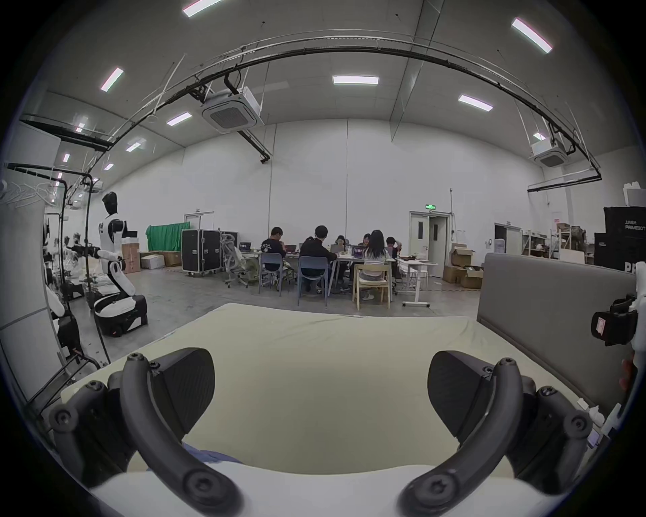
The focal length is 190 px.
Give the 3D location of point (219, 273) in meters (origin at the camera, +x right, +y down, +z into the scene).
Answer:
(-3.228, 0.428, 5.408)

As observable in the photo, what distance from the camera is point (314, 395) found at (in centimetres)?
56.2

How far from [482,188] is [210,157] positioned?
35.217 ft

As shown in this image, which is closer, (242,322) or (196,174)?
(242,322)

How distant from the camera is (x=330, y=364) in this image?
75.9cm

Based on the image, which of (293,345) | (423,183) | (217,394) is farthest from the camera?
(423,183)

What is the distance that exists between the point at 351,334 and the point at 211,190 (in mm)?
7683

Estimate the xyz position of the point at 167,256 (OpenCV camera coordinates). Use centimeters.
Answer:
(-580.4, -11.7, 560.6)

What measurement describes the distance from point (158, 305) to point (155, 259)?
4.46 metres

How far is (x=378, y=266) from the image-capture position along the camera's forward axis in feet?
9.08

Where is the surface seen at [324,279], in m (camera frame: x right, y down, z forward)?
(0.018, 0.332, 3.144)

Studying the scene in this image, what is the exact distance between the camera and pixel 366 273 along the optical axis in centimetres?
296.5

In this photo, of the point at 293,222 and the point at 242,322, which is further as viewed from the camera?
the point at 293,222

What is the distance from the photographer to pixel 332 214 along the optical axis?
5939 millimetres

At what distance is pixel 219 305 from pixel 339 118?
22.314ft

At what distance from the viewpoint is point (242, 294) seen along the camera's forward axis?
3.43m

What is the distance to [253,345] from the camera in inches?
34.34

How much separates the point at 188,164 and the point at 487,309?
10.04 m

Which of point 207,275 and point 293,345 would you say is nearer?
point 293,345

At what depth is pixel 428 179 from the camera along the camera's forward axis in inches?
213.58

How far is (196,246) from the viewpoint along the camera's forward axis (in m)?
4.37

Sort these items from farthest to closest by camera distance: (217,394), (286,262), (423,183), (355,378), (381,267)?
(423,183) → (286,262) → (381,267) → (355,378) → (217,394)

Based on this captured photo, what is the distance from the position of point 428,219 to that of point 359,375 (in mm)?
6272
